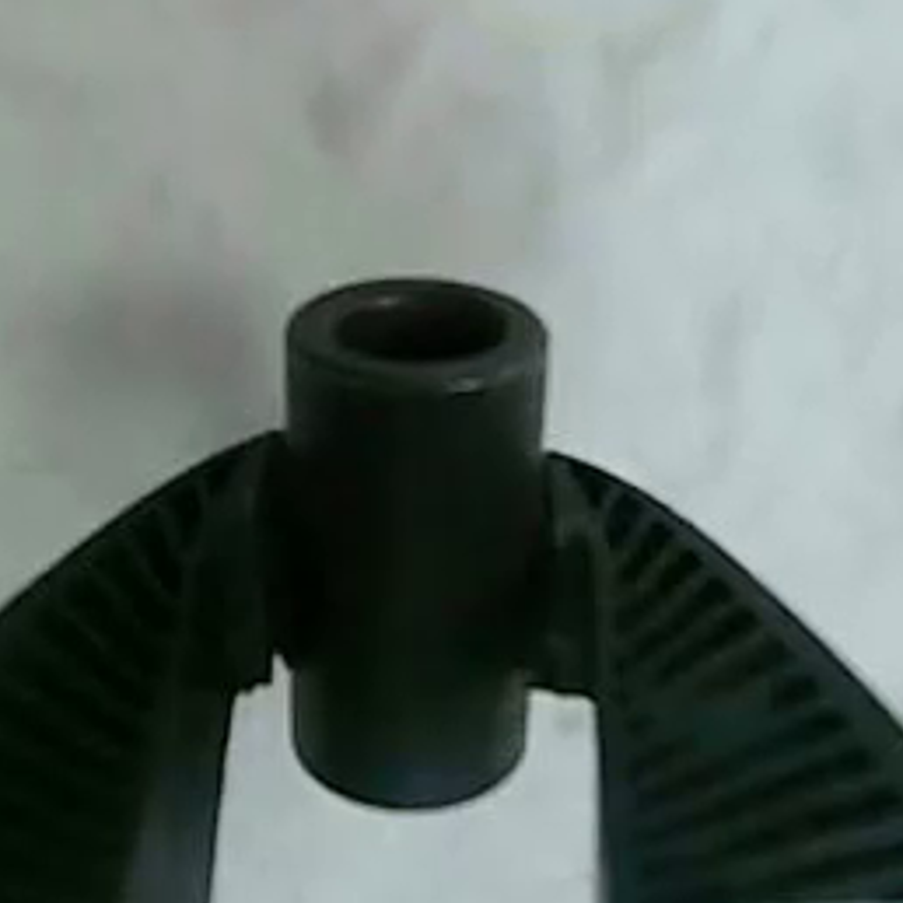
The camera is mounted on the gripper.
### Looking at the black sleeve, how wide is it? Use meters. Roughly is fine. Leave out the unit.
0.02

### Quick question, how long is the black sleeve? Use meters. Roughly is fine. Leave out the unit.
0.04

